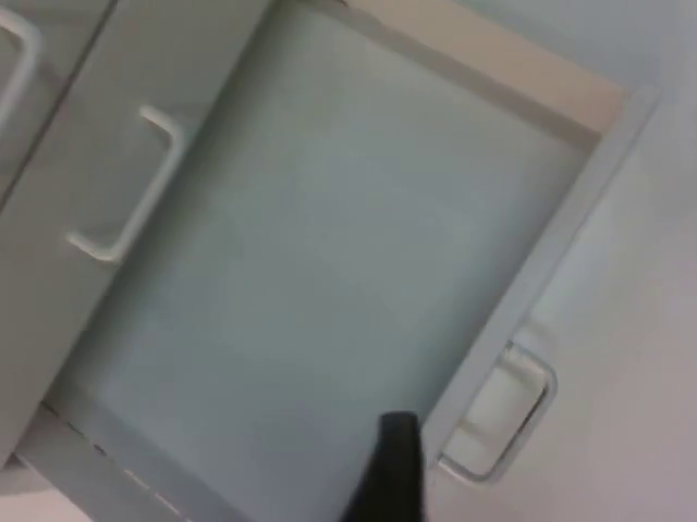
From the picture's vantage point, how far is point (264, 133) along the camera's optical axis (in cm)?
40.0

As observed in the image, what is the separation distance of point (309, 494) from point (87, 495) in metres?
0.123

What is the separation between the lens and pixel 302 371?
1.264 ft

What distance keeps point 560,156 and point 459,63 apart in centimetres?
8.4

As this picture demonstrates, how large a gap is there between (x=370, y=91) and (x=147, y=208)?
0.540 feet

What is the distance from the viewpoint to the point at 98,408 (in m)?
0.401

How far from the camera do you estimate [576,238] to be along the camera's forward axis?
0.354m

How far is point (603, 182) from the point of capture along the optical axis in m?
0.297

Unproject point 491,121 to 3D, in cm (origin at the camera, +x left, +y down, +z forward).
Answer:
(-7.9, -8.7, 38.2)

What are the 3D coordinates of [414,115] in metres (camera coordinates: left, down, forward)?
(-0.036, -0.093, 0.395)

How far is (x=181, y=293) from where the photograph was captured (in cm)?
40.2

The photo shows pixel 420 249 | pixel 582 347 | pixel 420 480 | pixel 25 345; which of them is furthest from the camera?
pixel 420 249

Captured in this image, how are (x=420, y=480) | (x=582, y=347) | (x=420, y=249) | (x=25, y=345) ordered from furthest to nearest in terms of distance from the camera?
(x=420, y=249) > (x=582, y=347) > (x=25, y=345) > (x=420, y=480)

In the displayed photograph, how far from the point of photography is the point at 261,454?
1.258 ft

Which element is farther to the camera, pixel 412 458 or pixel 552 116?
pixel 552 116

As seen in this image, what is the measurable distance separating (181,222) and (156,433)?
12.6cm

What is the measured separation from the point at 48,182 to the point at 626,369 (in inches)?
10.97

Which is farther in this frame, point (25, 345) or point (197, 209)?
point (197, 209)

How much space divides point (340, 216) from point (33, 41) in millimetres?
195

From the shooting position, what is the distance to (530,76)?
0.368 meters

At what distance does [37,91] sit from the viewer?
0.250 m

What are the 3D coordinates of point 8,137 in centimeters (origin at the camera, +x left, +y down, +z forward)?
(12.7, -5.0, 24.9)

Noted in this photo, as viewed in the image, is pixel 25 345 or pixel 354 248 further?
pixel 354 248
